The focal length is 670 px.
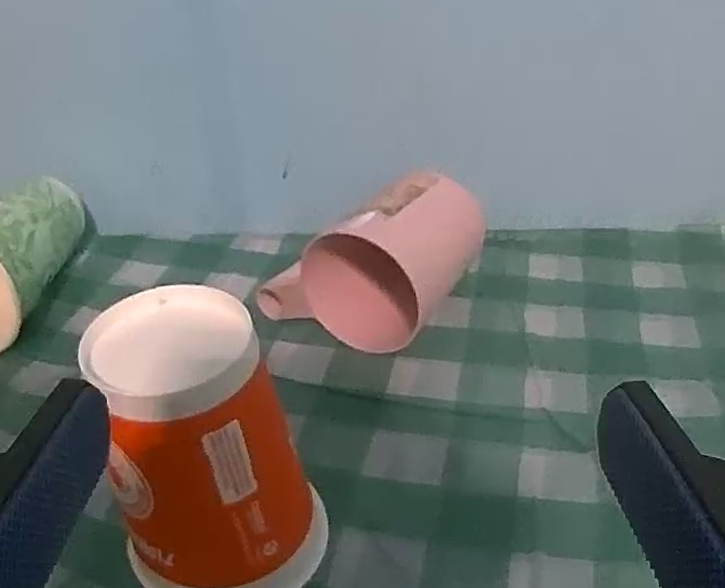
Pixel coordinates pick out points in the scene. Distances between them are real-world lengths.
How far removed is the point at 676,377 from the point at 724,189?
168 millimetres

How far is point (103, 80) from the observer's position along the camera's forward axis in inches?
16.73

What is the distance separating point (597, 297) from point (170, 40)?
1.035 feet

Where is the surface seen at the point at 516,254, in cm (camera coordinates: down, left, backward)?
(-2.5, -10.0, -42.8)

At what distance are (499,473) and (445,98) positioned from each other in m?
0.235

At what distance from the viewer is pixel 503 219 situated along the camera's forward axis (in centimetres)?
44.5

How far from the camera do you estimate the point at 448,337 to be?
0.365 metres

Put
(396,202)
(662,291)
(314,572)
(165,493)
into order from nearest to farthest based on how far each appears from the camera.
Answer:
(165,493) < (314,572) < (396,202) < (662,291)

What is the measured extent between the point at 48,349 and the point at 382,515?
0.748 feet

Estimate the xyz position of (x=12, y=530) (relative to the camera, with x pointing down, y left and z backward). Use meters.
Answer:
(0.031, 0.044, -0.073)

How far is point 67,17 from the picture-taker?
0.402 metres

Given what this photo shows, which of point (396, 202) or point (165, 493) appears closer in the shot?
point (165, 493)

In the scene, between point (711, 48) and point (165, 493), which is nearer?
point (165, 493)

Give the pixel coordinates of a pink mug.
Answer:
(382, 272)

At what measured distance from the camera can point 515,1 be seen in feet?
1.192

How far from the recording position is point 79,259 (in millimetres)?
460

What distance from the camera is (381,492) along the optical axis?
0.279 m

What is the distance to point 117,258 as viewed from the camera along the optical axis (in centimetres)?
45.8
